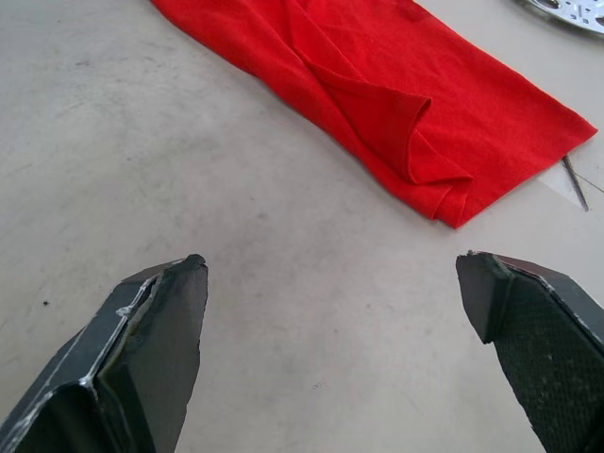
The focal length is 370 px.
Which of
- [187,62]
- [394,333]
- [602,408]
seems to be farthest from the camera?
[187,62]

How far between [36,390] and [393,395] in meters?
0.13

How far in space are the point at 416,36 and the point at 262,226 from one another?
8.99 inches

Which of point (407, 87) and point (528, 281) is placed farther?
point (407, 87)

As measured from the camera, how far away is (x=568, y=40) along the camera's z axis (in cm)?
34.3

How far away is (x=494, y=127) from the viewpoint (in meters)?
0.26

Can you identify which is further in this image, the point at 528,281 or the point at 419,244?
the point at 419,244

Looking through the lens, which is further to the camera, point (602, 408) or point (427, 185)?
point (427, 185)

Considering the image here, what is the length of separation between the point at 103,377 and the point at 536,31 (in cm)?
43.6

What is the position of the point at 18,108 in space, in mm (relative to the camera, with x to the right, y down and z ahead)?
(-164, -67, 209)

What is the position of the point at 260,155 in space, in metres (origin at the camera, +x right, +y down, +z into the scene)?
(-0.024, -0.040, 0.215)

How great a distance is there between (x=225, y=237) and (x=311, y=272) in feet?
0.15

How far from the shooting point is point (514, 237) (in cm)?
20.5

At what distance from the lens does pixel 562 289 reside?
6.9 cm

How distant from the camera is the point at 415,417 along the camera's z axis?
0.15 m

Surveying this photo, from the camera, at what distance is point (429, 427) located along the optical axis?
0.14m

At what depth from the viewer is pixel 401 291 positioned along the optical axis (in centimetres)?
17.9

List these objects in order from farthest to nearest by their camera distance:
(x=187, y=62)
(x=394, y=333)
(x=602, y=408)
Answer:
(x=187, y=62) → (x=394, y=333) → (x=602, y=408)

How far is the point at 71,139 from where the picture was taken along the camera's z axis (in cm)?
20.3

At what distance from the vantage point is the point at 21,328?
0.15m

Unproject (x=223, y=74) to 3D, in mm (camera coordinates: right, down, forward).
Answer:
(-54, -103, 250)

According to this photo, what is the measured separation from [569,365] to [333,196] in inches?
5.91

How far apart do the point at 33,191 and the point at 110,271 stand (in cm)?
6.3
